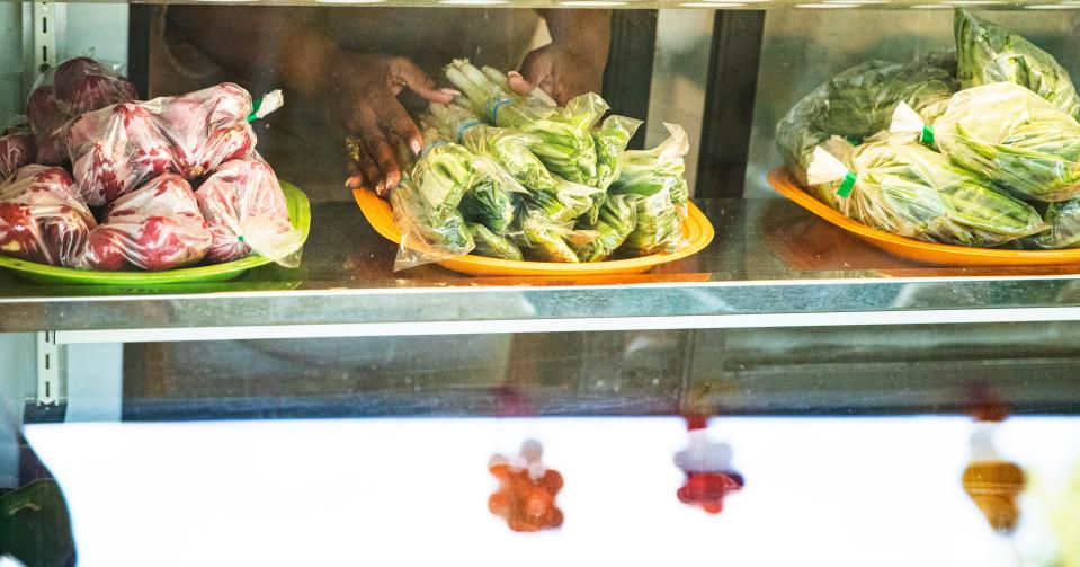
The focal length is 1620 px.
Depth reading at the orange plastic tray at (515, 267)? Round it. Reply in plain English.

Seen from the camera, the orange plastic tray at (515, 267) lies at a depth of 5 ft.

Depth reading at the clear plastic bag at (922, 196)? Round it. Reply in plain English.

Seen from the camera, the clear plastic bag at (922, 196) lies at a depth of 5 ft.

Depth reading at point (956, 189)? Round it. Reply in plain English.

Seen from the camera, point (956, 189) lies at a depth of 5 ft.

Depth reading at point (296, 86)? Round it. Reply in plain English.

Seen from the camera, point (296, 86) lies at a depth of 5 ft.

